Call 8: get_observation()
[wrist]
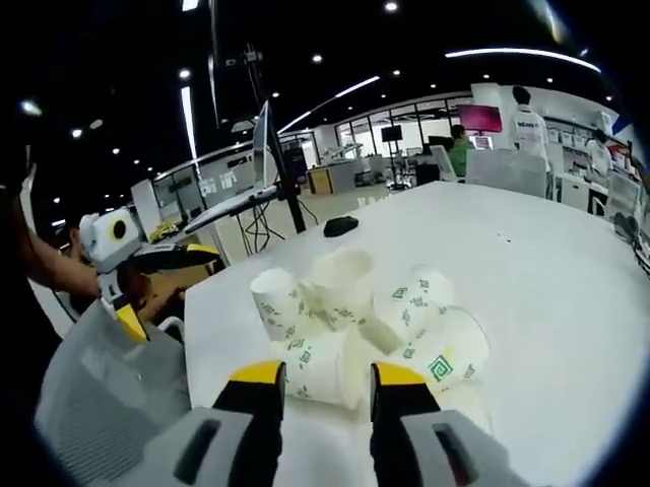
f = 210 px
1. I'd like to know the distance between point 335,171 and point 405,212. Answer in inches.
173.9
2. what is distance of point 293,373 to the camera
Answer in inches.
6.2
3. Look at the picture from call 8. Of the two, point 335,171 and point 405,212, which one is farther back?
point 335,171
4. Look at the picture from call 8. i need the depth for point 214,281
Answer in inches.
19.0
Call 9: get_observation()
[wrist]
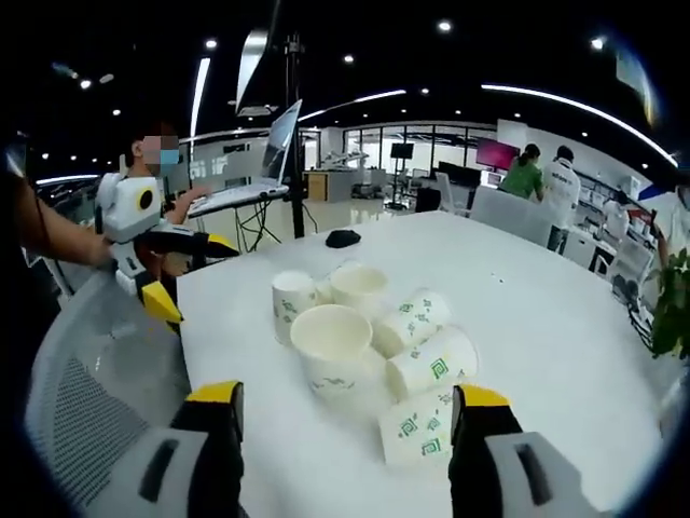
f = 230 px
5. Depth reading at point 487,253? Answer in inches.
24.0
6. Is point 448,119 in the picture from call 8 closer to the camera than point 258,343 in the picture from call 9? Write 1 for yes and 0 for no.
0
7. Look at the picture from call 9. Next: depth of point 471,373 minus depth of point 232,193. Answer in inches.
-15.9
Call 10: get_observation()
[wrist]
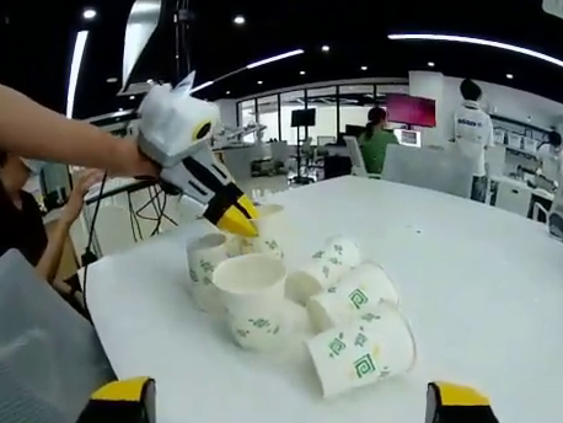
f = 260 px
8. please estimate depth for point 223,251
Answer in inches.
12.2
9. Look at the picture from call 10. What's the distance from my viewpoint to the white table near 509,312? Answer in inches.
9.8
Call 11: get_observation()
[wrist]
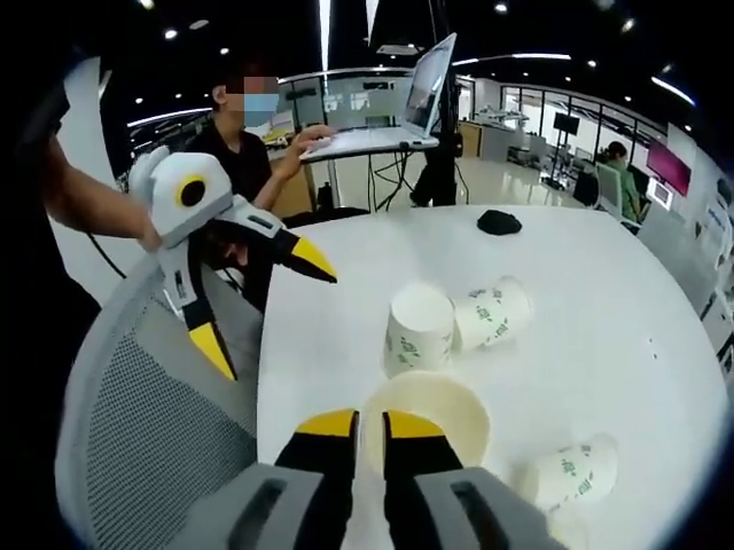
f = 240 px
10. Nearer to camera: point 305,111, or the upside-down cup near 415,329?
upside-down cup near 415,329
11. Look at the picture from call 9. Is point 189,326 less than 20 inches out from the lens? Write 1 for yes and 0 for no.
1
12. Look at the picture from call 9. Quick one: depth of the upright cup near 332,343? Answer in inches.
7.8
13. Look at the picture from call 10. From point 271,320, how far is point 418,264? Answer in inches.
12.0
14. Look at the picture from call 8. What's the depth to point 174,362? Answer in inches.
9.5
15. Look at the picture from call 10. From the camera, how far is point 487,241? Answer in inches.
19.4
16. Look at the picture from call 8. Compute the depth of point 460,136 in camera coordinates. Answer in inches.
67.6
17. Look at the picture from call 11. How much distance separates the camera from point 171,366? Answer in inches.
6.7
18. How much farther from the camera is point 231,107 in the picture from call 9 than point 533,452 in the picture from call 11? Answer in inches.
128.6
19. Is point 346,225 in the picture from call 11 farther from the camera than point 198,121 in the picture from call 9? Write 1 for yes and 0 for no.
0
